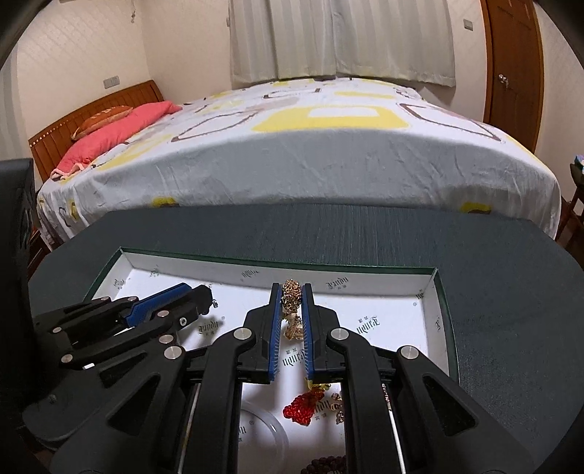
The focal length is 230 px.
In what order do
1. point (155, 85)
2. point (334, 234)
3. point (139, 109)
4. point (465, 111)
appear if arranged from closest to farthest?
1. point (334, 234)
2. point (139, 109)
3. point (465, 111)
4. point (155, 85)

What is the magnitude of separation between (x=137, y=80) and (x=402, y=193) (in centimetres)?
227.2

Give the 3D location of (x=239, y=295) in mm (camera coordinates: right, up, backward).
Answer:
(-46, -53, -190)

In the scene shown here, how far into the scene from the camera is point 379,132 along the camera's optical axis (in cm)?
26.8

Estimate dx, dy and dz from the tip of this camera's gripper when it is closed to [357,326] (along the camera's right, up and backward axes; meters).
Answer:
(0.048, -0.032, -0.024)

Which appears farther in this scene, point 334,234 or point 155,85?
point 155,85

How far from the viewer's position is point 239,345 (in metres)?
0.071

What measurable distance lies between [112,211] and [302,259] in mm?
500

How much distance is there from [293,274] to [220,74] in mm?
1897

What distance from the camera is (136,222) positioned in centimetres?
35.2

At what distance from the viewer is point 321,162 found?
0.304m

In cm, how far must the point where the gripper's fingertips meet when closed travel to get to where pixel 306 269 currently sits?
4.1

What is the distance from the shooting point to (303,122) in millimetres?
329

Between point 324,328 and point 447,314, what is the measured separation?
97 millimetres

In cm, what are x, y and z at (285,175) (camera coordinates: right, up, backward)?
(-1.0, 8.7, -32.4)

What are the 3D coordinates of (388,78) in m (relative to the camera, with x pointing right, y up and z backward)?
(0.655, 1.065, -1.151)

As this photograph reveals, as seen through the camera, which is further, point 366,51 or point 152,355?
point 366,51

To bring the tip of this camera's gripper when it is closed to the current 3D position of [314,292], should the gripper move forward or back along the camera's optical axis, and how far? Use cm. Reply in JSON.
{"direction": "forward", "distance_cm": 5.1}

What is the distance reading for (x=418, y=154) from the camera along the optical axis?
263mm

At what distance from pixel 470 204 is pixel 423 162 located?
11.3cm

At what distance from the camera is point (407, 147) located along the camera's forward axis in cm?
26.3

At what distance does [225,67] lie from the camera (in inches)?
53.40

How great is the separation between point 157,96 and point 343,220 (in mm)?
2204

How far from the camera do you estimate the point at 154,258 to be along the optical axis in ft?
0.675

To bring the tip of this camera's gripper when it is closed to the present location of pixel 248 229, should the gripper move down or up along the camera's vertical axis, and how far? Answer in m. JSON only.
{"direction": "up", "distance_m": 0.043}

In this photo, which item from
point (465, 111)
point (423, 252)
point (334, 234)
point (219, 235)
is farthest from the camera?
point (465, 111)
